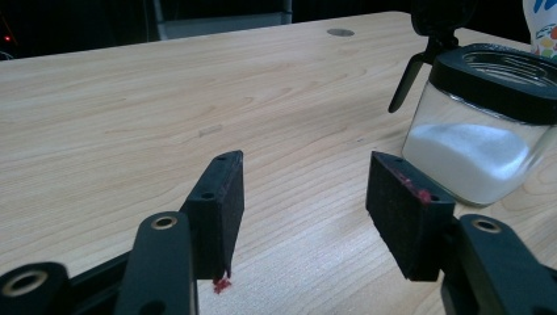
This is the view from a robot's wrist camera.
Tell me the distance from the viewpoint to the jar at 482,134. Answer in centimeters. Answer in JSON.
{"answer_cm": 16.8}

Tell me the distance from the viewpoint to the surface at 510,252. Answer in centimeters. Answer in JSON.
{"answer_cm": 5.6}

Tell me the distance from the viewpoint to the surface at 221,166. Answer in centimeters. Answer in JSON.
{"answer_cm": 8.9}

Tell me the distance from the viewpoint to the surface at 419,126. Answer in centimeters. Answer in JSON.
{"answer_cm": 20.3}

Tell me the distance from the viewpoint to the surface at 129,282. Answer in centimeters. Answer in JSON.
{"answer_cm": 5.0}

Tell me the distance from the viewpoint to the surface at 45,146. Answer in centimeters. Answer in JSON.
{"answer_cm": 22.7}

